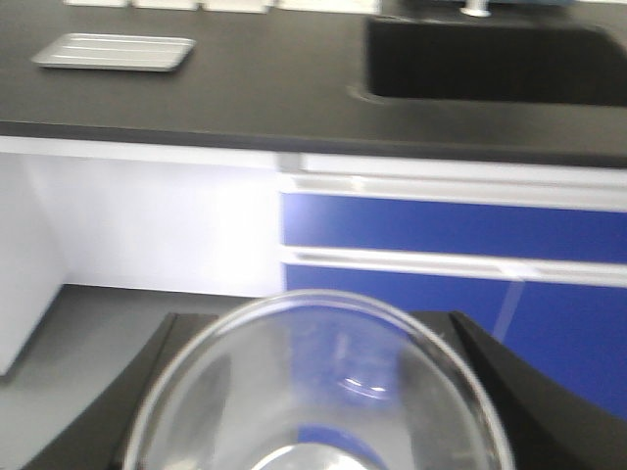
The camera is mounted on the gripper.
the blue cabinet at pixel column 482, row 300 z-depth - 840 millimetres
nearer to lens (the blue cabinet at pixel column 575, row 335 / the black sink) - the blue cabinet
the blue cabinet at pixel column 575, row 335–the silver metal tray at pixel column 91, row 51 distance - 1009 millimetres
